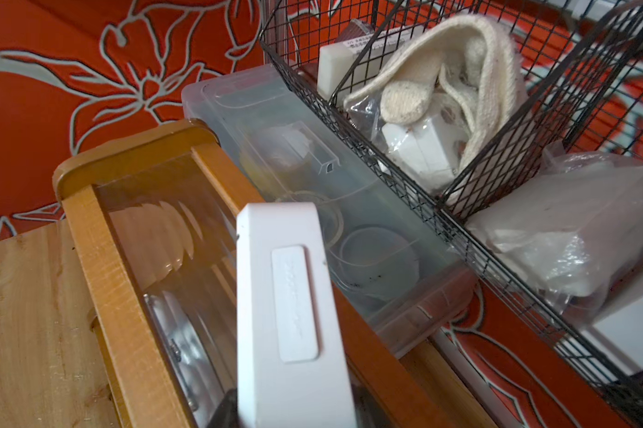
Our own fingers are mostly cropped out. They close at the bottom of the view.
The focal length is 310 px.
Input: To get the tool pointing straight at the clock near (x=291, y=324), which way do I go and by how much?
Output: left by 0.002 m, then up by 0.024 m
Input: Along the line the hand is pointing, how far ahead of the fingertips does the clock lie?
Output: approx. 0.007 m
